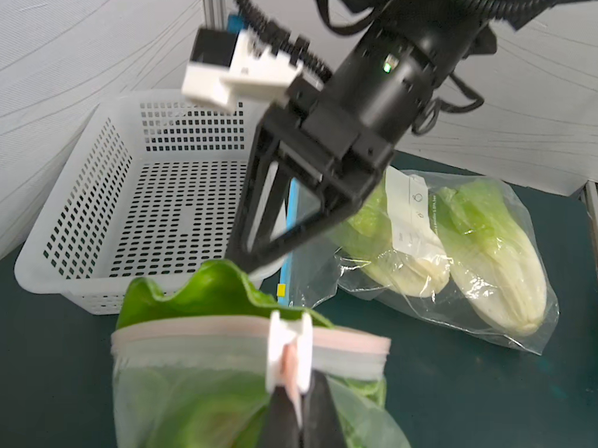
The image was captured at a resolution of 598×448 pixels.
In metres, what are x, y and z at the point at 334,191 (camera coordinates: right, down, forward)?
(0.018, -0.016, 0.194)

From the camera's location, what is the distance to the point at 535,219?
1.979 feet

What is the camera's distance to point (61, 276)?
43.8cm

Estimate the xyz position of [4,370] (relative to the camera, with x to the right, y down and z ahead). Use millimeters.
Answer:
(-301, 137, 424)

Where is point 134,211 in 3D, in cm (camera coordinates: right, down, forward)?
(-24.1, -2.1, 57.7)

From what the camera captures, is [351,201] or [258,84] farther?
[258,84]

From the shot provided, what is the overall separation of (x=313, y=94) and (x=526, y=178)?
65.9 cm

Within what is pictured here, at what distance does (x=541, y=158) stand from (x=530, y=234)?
0.920 feet

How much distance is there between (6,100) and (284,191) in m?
0.438

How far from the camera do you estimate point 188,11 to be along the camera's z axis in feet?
2.345

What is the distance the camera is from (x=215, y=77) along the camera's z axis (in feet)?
0.694

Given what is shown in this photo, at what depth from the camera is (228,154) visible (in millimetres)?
671

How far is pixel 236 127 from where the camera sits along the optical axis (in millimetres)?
650

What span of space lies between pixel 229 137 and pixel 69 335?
354 millimetres

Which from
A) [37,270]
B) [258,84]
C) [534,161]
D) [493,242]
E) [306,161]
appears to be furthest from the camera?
[534,161]

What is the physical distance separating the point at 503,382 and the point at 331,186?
1.185ft

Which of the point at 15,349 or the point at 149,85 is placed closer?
the point at 15,349

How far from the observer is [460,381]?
43.6 centimetres

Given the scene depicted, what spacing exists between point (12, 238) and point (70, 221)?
128mm

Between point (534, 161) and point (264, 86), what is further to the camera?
point (534, 161)

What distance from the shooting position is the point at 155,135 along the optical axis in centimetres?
64.9

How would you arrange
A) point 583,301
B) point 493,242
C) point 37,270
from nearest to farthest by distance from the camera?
1. point 37,270
2. point 493,242
3. point 583,301

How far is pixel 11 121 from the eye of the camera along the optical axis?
0.478 metres
